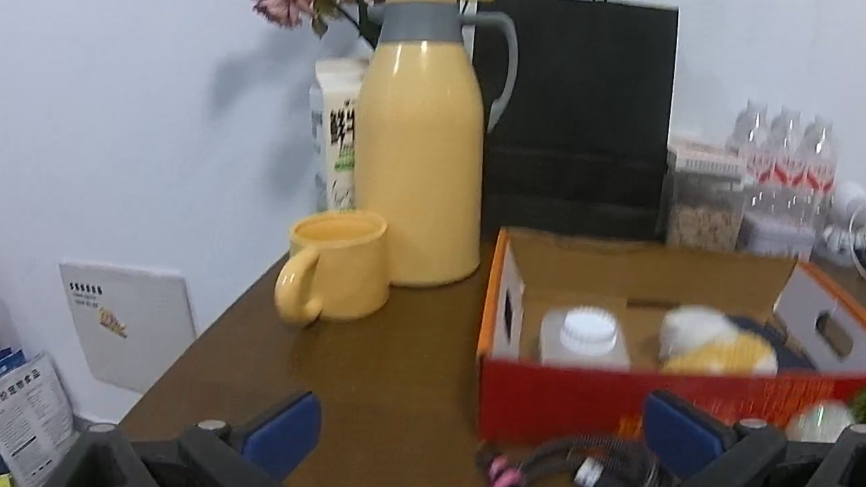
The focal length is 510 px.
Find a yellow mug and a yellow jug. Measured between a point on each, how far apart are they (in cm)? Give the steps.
Yellow mug: pixel (337, 274), depth ≈ 44.2 cm
Yellow jug: pixel (418, 154), depth ≈ 48.3 cm
Difference across the image ≈ 13.4 cm
Depth difference = 48.3 − 44.2 = 4.1 cm
Distance = √(difference across the image² + depth difference²) = √(13.4² + 4.1²) = 14.0 cm
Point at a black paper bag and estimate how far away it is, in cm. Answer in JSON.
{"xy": [581, 114], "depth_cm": 60.1}
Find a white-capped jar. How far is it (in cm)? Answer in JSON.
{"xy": [585, 335], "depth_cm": 34.4}
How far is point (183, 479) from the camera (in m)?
0.08
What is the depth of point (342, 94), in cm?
54.3
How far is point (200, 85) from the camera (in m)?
0.73
